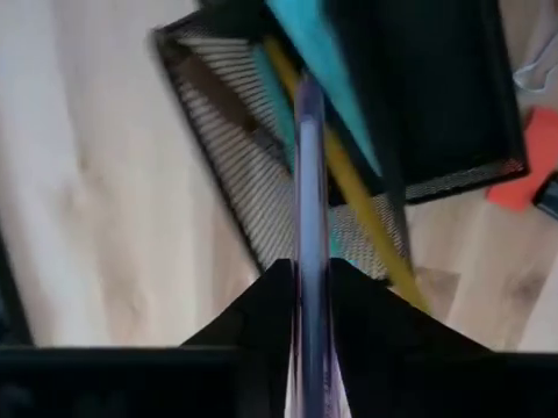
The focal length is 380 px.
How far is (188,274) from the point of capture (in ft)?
0.919

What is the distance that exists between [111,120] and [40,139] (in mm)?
67

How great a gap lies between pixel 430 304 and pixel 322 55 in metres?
0.183

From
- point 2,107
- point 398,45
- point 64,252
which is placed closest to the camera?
point 398,45

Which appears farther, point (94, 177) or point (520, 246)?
point (94, 177)

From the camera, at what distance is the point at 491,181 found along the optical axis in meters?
0.167

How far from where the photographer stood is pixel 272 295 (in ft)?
0.261

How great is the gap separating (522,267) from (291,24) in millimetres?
189

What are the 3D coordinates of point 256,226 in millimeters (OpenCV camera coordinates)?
(-8, 7, 140)

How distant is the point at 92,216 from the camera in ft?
0.935

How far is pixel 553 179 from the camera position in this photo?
0.184 m

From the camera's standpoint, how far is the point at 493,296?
220 mm

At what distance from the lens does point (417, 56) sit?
183 millimetres

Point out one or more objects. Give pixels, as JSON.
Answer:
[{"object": "purple pen", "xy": [309, 163]}, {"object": "mesh organizer", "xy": [251, 151]}]

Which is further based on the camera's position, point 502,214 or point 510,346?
point 510,346

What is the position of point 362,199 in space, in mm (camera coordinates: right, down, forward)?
(27, -3, 123)

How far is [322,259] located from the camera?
0.314ft

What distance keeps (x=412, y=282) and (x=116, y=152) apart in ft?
0.705
